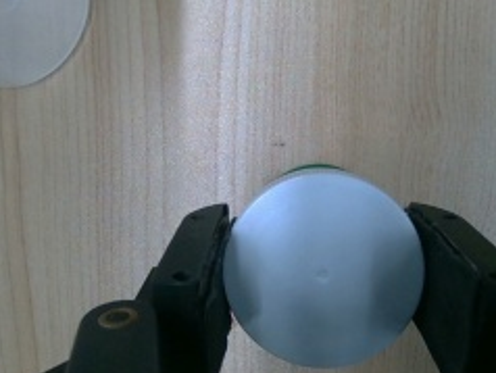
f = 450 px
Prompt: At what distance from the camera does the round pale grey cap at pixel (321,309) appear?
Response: 0.086 metres.

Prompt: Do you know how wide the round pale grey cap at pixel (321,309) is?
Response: 0.038 metres.

